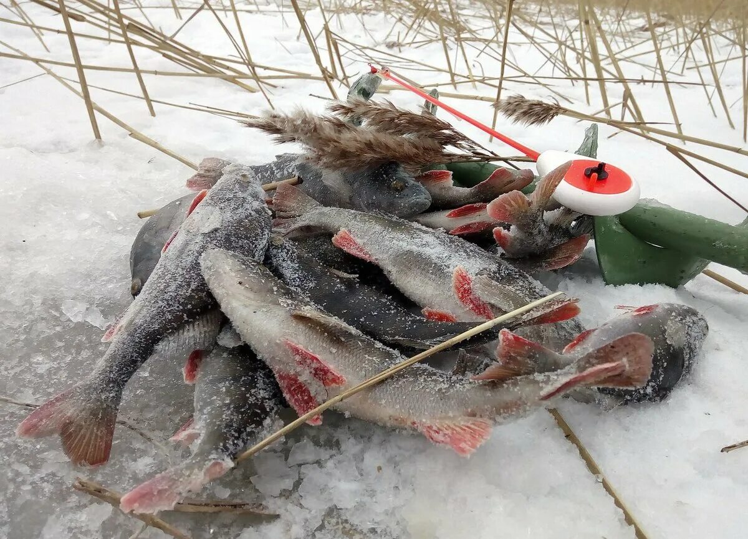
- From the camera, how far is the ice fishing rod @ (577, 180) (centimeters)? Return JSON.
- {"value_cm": 46.6}
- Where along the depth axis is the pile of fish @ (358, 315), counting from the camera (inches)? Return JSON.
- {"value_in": 17.4}
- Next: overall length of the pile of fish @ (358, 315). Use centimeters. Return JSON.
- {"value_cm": 44.6}
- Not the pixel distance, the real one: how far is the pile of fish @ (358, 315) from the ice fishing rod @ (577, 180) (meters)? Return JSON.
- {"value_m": 0.186}
